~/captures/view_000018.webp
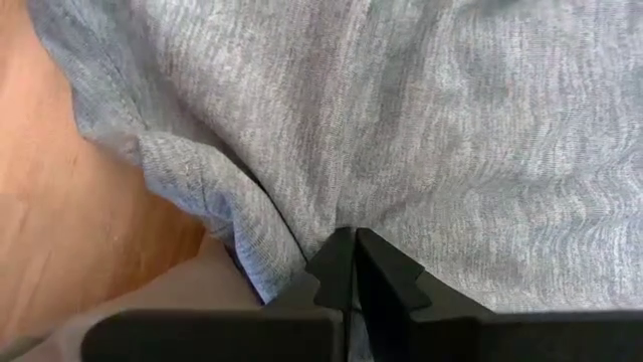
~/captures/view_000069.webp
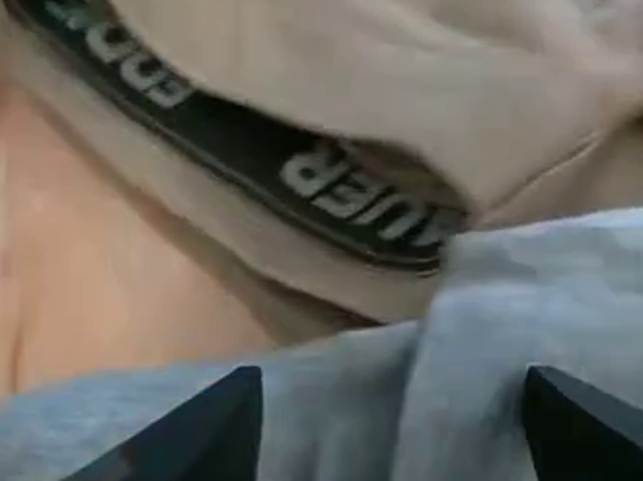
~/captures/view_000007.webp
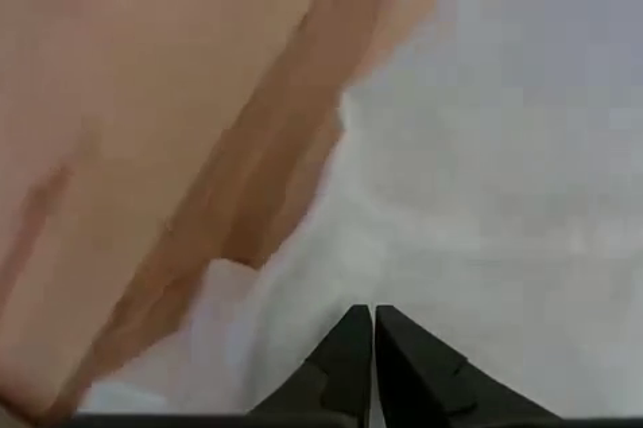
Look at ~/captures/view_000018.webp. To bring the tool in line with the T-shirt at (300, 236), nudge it left.
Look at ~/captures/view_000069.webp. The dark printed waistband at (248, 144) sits 12.1 cm from the gripper's fingertips.
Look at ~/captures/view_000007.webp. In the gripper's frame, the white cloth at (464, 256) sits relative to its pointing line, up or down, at 0.4 cm up.
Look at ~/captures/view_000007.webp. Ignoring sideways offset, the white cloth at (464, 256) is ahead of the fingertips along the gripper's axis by 3.5 cm.
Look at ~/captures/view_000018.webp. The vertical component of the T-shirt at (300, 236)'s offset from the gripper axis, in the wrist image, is 0.2 cm up.
